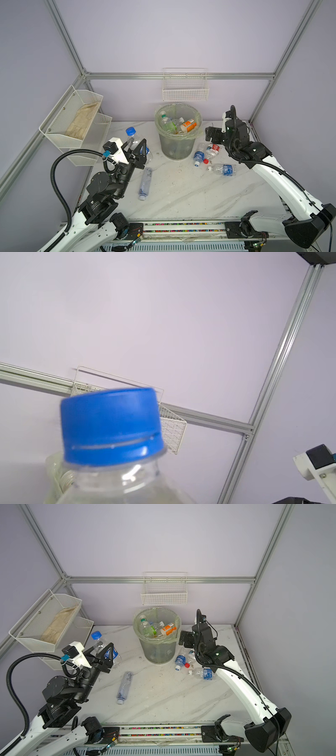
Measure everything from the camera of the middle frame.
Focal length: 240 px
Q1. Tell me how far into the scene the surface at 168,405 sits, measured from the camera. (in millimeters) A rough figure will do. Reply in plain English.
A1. In this image, the depth of the surface at 168,405 is roughly 744 millimetres.

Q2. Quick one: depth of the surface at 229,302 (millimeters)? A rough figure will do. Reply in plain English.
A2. The estimated depth of the surface at 229,302 from the camera is 790 millimetres.

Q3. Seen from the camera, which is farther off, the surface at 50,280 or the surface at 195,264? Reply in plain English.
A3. In this photo, of the surface at 50,280 and the surface at 195,264, the more distant one is the surface at 195,264.

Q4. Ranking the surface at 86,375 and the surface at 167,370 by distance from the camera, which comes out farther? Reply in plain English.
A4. In terms of distance to the camera, between the surface at 86,375 and the surface at 167,370 the larger belongs to the surface at 167,370.

